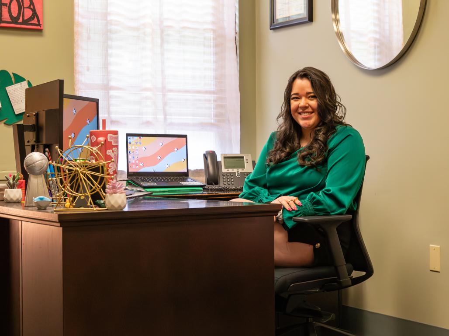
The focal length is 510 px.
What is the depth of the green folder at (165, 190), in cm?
263.9
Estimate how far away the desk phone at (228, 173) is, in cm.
297.9
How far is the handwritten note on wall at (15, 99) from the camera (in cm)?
280.9
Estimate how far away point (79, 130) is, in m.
2.453
